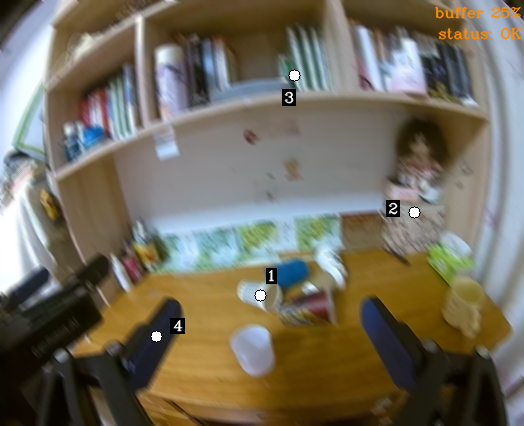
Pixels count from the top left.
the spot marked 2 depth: 52.2 cm.
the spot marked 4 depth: 7.8 cm.
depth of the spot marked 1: 45.3 cm.
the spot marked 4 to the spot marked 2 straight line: 65.8 cm.
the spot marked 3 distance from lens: 44.8 cm.
